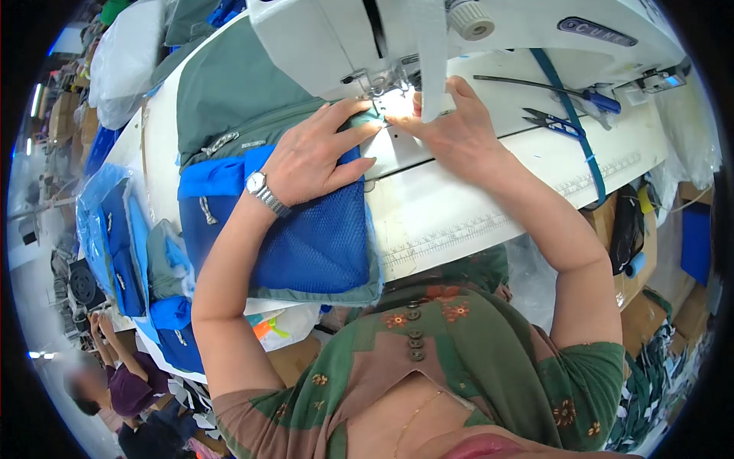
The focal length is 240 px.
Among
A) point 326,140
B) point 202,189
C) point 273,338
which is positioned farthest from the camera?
point 273,338

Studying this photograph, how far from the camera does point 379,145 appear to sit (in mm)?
264

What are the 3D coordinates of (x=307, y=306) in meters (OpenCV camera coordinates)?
(-0.152, 0.201, 0.549)

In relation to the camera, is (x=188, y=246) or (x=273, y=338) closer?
(x=188, y=246)

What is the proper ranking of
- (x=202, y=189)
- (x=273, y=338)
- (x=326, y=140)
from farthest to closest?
(x=273, y=338)
(x=202, y=189)
(x=326, y=140)

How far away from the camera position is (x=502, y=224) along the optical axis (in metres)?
0.255

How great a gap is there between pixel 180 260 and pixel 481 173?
47.6cm

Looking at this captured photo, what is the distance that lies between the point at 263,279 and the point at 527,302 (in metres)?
0.612

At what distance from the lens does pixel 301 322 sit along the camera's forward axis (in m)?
0.564

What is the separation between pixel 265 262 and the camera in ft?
0.924

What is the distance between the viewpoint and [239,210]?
0.744 feet

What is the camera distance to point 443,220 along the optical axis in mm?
267

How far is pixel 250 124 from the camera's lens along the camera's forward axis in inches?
10.90

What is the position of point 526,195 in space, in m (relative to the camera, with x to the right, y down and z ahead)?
(0.163, -0.031, 0.205)

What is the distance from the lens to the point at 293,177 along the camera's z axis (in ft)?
0.737

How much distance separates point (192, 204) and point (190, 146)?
0.091 metres

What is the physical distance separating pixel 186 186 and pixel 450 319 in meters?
0.392

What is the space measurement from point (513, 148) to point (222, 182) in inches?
14.60

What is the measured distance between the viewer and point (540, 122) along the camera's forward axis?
0.221 meters

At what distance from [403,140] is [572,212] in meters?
0.224

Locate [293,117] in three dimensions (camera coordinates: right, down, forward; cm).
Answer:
(-9.8, -13.9, 27.2)

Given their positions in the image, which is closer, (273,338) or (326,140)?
(326,140)
